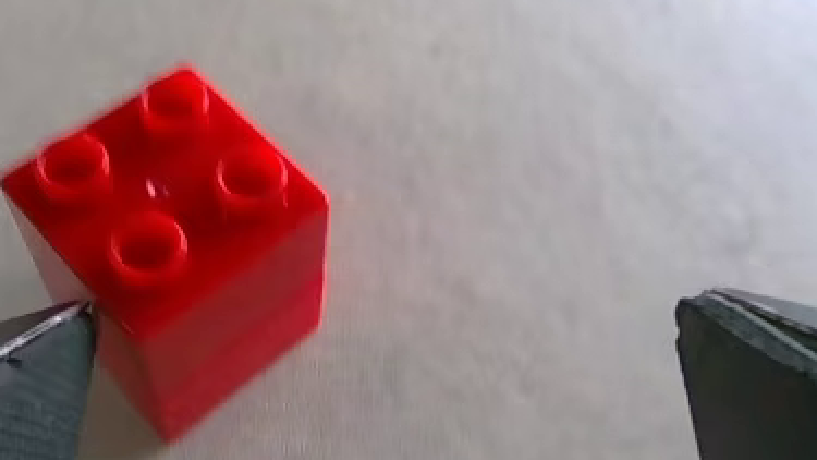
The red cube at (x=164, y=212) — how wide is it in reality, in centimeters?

Approximately 2.9 cm.

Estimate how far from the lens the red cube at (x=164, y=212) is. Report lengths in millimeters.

Approximately 108 mm.

